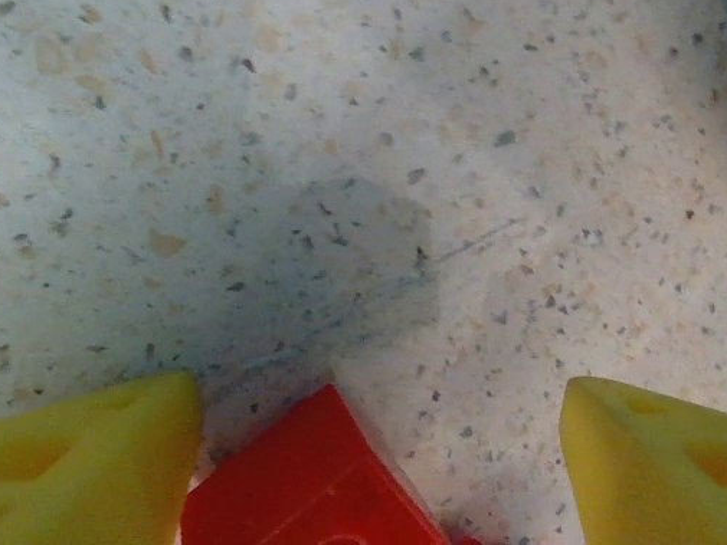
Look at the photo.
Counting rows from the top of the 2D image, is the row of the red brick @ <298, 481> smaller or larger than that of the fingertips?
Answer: The row number is larger for the red brick @ <298, 481>.
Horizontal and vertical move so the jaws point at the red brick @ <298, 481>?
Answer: Move 1.2 centimeters to the left and 0.6 centimeters down to align with the red brick @ <298, 481>.
